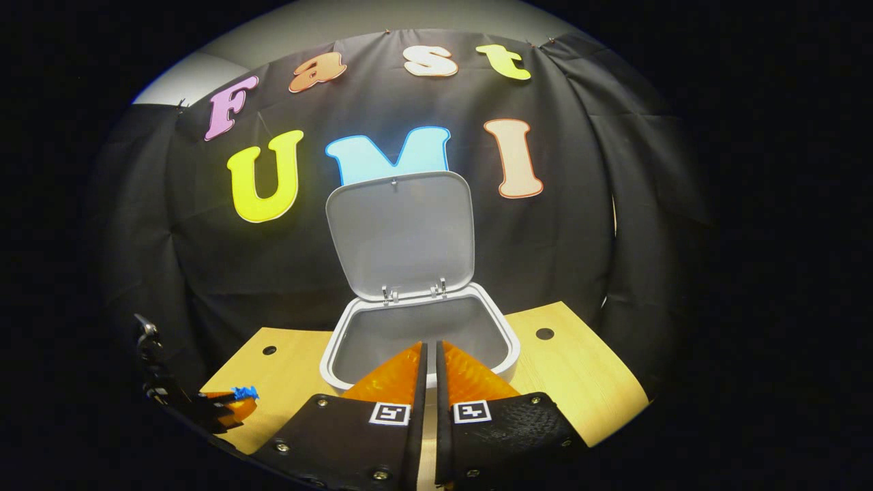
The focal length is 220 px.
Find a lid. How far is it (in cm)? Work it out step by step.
Pixel: (401, 215)
Edge pixels: (334, 246), (473, 226)
Size in the image = √((473 - 334)² + (246 - 226)²) = 140 px
Physical size ≈ 19.9 cm
Distance from the camera = focal length · physical size / size in the image = 220 · 19.9 / 140 = 31.3 cm
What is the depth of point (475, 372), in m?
0.10
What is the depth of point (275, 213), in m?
0.53
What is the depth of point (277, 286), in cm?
59.0
